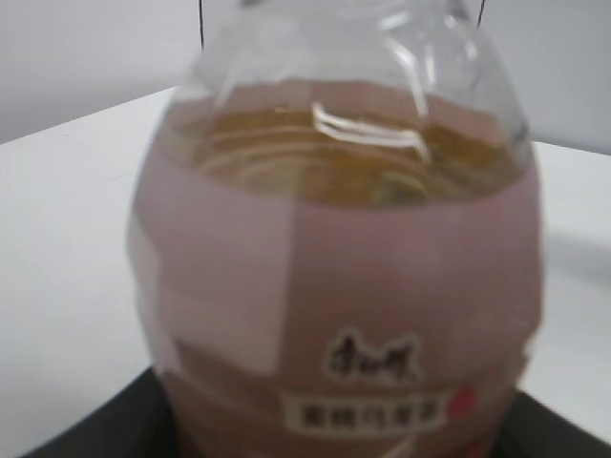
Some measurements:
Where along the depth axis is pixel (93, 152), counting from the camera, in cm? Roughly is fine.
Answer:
47
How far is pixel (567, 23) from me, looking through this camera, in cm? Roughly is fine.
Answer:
49
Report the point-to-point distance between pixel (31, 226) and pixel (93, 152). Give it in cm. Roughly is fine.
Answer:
14
